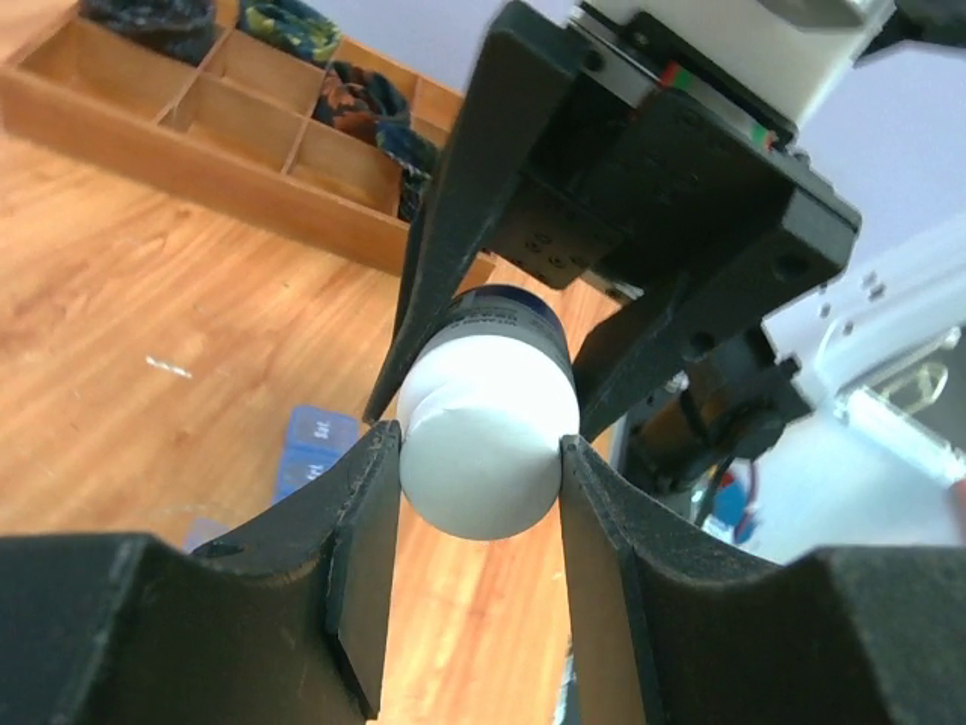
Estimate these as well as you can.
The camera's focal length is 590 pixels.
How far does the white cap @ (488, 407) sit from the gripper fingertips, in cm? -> 2.0
